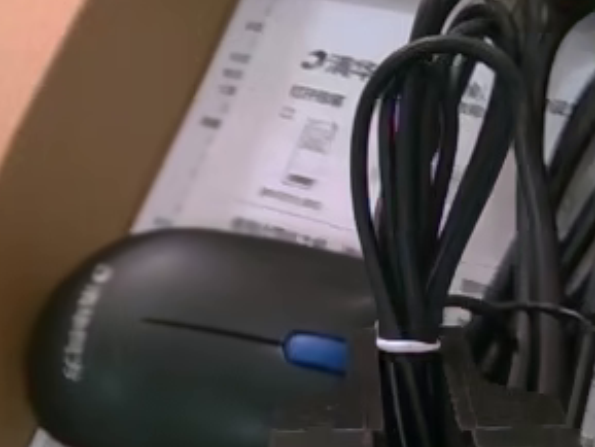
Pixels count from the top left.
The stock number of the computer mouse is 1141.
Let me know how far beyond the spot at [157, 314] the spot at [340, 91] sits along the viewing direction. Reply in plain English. It's 5.7 centimetres deeper.
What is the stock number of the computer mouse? It is 1141.
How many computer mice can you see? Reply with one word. One
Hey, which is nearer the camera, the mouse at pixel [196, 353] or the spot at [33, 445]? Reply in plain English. The mouse at pixel [196, 353] is closer.
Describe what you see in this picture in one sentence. A black computer mouse with a blue scroll wheel lies in a cardboard box beside bundled black cables, on top of a printed white sheet.
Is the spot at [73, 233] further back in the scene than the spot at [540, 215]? yep
